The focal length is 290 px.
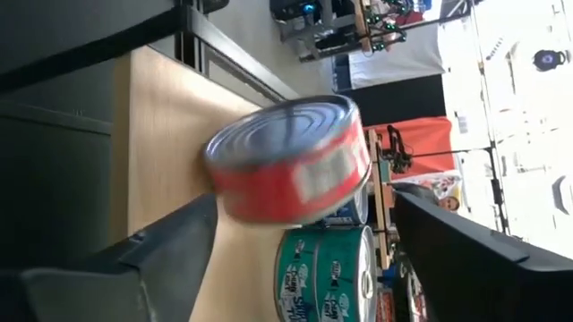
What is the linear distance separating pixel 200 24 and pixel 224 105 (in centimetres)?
6.8

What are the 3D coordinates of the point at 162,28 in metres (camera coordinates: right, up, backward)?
(-0.050, 0.054, -0.117)

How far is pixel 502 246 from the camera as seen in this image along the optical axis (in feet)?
0.216

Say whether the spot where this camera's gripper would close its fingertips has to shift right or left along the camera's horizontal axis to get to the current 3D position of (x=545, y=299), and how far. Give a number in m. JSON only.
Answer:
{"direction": "right", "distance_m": 0.036}

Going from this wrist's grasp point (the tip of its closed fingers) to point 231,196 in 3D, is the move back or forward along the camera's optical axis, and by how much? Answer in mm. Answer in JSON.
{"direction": "forward", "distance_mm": 34}

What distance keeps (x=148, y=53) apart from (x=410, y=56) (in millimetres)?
4423

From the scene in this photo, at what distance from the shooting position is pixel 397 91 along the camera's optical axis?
13.408ft

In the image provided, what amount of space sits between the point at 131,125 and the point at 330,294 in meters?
0.174

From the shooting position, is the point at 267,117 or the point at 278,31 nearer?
the point at 267,117

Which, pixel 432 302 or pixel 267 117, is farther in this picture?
pixel 267 117

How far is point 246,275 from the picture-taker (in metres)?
0.194

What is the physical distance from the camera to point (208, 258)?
0.096m

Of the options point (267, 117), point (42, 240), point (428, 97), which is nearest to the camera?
point (267, 117)

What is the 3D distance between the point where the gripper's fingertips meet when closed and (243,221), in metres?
0.049

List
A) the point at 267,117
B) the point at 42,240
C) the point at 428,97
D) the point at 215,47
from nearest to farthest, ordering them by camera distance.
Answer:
1. the point at 215,47
2. the point at 267,117
3. the point at 42,240
4. the point at 428,97

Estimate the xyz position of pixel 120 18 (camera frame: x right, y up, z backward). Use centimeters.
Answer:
(-16.5, 14.4, -28.8)

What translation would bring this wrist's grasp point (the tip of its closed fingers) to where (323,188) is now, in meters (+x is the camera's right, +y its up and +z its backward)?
(0.007, 0.006, -0.024)

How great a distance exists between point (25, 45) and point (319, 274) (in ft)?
0.907

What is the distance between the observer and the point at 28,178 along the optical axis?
8.15 inches

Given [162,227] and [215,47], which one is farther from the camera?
[215,47]

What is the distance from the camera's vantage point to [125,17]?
0.295 metres

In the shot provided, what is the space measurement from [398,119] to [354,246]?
419.9 cm

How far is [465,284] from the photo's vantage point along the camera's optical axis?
71 millimetres

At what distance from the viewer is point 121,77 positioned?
12.4 centimetres

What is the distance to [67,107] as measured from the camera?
9.27 inches

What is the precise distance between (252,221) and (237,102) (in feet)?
0.297

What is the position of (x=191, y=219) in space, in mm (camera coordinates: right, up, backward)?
(-26, -16, -81)
